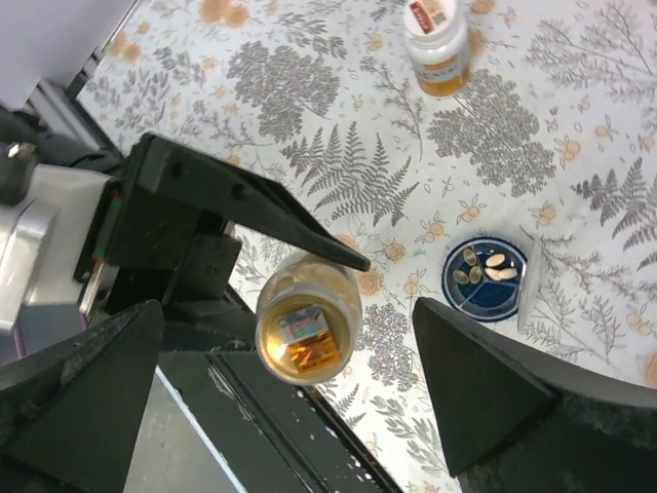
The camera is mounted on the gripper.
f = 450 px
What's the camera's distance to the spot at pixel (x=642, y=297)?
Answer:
~15 inches.
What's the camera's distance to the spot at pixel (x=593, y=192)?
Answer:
~15 inches.
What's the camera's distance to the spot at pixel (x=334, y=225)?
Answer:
~18 inches.
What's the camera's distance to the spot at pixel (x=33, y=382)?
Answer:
~3 inches.
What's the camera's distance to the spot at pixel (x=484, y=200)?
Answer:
~17 inches.
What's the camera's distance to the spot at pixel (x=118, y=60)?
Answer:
~24 inches.
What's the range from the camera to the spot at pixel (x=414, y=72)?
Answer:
~16 inches.
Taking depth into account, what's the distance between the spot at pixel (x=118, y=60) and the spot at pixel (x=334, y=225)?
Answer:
~16 inches.
